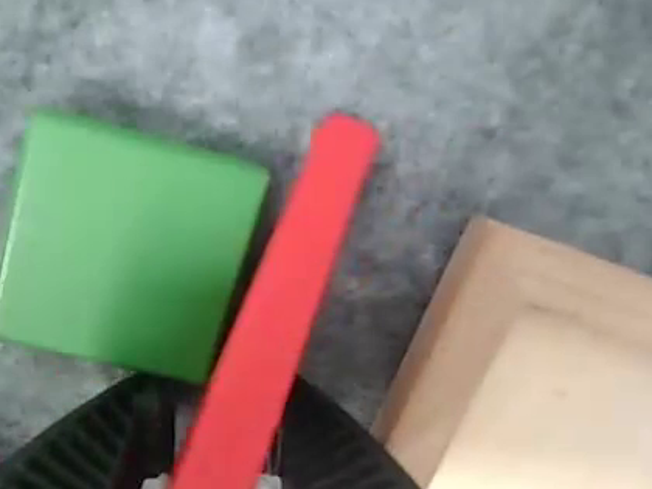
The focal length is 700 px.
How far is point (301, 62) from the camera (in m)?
0.10
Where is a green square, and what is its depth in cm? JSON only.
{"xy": [134, 224], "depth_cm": 9.8}
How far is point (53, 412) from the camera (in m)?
0.12
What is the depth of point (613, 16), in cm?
9.6
